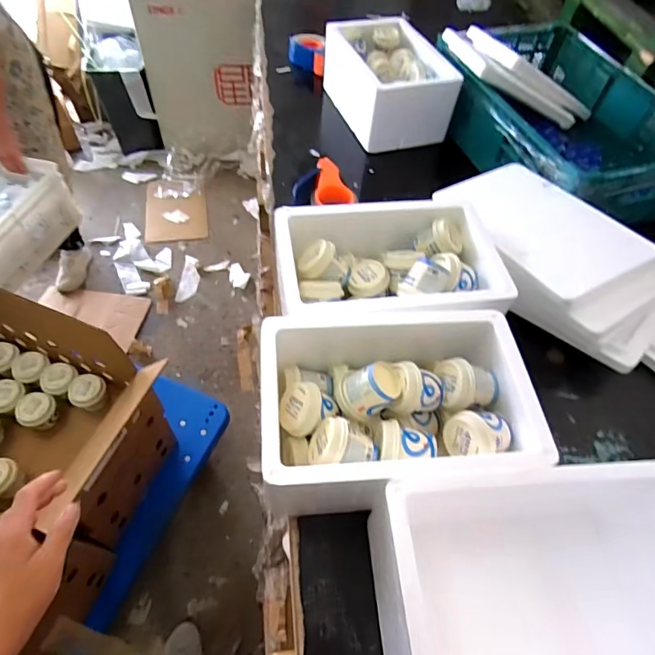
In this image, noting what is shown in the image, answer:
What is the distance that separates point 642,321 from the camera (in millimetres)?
736

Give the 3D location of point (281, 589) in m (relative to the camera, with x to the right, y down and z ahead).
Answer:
(-0.068, 0.391, 0.664)

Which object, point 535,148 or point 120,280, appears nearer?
point 535,148

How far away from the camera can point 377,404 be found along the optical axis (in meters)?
0.567

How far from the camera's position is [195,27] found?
1784 millimetres

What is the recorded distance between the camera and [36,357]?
0.952 meters

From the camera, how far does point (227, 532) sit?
131.5 centimetres

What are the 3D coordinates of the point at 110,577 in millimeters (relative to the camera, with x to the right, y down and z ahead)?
(-507, 584, 1035)

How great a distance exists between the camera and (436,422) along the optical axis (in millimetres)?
626

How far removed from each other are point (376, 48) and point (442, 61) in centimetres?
19.2

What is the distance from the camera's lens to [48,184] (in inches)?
47.31

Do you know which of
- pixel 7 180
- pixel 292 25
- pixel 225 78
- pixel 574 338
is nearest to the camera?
pixel 574 338

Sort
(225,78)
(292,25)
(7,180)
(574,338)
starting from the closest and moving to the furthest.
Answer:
1. (574,338)
2. (7,180)
3. (292,25)
4. (225,78)

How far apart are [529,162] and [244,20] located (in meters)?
1.430

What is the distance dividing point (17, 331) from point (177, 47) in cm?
146.3

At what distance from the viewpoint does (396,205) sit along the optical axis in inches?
31.29

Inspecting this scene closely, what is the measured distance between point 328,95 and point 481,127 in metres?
0.436

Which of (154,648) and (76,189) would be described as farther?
(76,189)

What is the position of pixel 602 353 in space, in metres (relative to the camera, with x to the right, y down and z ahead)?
(0.439, 0.042, 0.710)

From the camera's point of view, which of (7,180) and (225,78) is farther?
(225,78)

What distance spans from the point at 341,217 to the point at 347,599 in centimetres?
56.5

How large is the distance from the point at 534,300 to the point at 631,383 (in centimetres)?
22.9

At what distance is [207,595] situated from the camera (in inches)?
47.84
